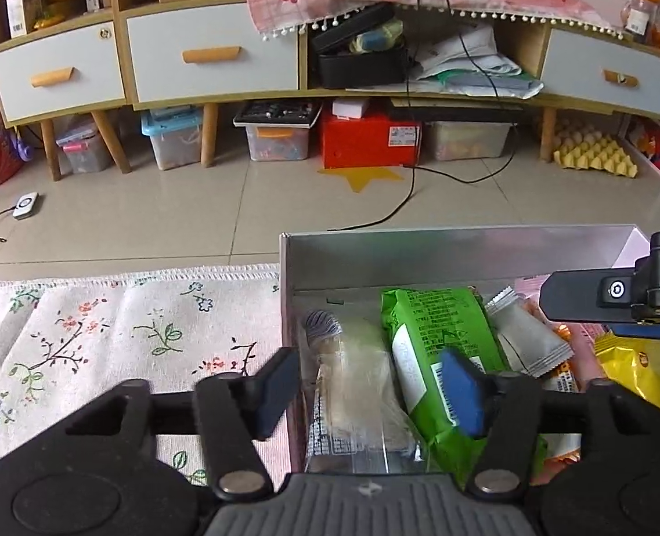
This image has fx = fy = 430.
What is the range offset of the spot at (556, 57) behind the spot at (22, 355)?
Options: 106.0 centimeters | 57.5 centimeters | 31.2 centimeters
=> 57.5 centimeters
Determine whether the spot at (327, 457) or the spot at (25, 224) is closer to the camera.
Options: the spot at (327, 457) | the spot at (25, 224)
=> the spot at (327, 457)
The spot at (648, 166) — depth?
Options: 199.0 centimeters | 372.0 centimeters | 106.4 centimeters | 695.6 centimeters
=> 106.4 centimeters
